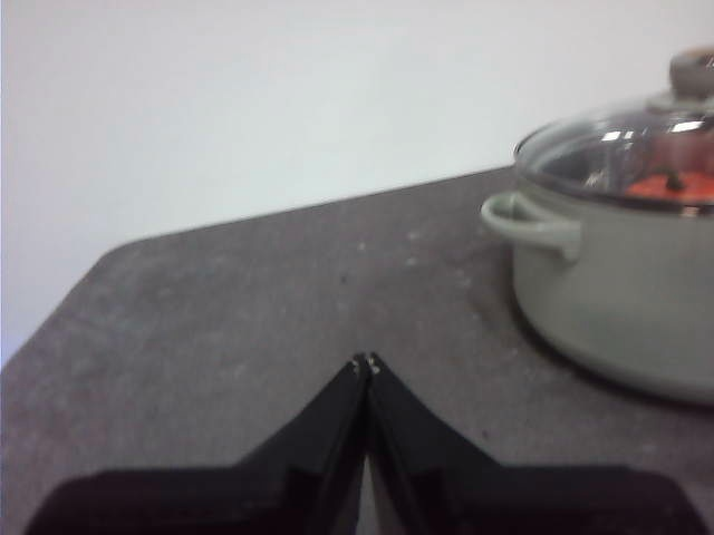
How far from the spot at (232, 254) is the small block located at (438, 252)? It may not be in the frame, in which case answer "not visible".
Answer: not visible
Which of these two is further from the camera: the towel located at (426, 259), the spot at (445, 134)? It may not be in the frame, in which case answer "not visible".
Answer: not visible
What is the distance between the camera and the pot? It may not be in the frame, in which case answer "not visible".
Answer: It's 11.2 in away.
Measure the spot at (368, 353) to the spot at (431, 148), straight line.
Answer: It comes to 18.9 in.
